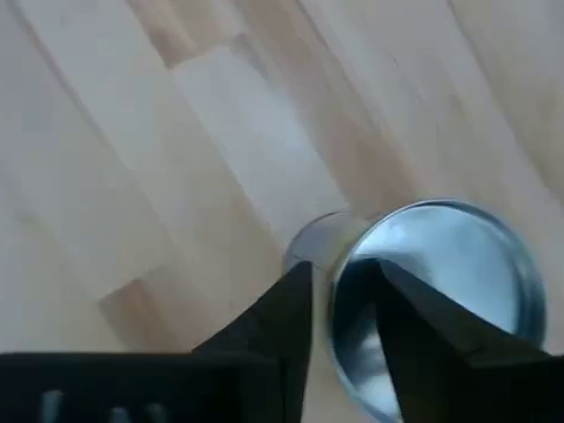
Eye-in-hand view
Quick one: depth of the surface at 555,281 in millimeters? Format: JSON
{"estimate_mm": 225}

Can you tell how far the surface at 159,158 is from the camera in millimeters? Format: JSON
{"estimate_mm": 197}

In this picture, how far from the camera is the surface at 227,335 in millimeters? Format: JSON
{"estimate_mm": 65}

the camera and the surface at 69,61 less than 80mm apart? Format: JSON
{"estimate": false}

